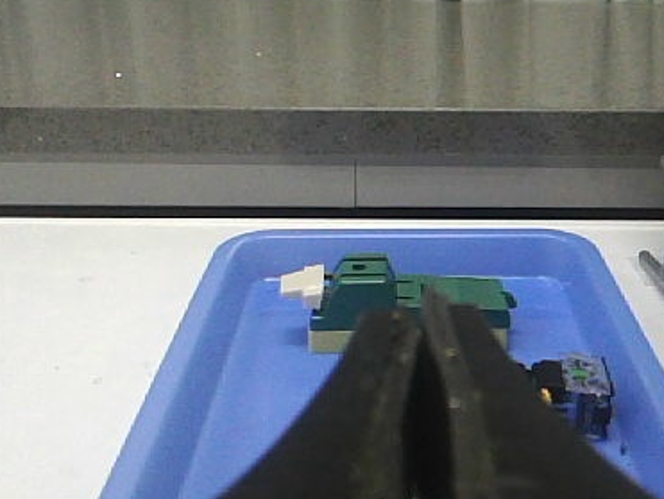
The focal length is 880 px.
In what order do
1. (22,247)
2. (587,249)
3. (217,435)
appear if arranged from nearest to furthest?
(217,435)
(587,249)
(22,247)

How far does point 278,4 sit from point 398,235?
0.663 meters

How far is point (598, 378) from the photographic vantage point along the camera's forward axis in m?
0.453

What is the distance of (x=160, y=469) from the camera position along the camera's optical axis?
16.47 inches

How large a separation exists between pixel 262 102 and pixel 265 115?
0.022 m

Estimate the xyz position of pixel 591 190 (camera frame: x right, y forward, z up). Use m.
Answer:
(0.218, 0.723, 0.049)

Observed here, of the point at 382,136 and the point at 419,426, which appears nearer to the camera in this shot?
the point at 419,426

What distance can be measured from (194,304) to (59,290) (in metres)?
0.138

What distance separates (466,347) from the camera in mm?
105

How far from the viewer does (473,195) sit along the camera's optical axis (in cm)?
73.4

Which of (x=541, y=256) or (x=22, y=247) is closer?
(x=541, y=256)

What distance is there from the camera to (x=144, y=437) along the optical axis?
1.407 ft

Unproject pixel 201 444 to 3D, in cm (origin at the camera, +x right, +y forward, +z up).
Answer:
(-6.4, 46.3, -9.7)

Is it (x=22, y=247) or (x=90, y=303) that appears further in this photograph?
(x=22, y=247)

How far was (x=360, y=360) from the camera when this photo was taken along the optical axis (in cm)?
10.5

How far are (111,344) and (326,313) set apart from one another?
0.138m

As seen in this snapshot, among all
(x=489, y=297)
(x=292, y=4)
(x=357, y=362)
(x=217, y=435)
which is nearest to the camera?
(x=357, y=362)

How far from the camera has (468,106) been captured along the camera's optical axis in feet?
2.318

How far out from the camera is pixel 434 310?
119 millimetres

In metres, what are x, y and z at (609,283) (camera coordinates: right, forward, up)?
(0.177, 0.552, -0.022)

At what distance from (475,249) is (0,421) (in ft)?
1.038

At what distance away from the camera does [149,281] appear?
0.645 m

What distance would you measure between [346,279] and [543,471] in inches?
17.71
